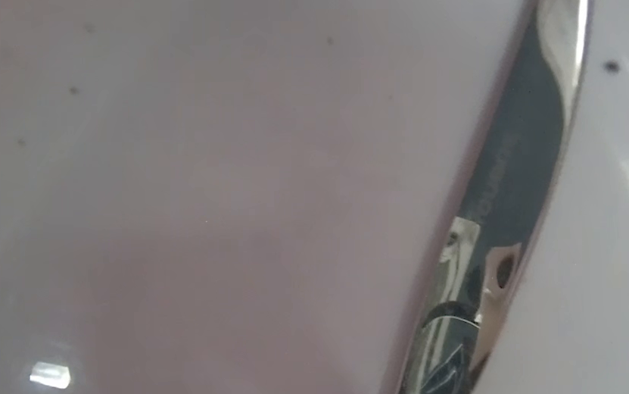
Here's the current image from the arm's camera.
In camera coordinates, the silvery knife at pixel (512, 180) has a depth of 8.1 centimetres.
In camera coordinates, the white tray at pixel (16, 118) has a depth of 7.3 centimetres.
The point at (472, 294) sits 8.4 centimetres from the camera.
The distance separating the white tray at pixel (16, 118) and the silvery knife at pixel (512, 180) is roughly 7.2 centimetres.
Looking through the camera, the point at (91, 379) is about 7.9 centimetres away.
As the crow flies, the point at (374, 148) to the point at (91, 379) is 5.4 centimetres.
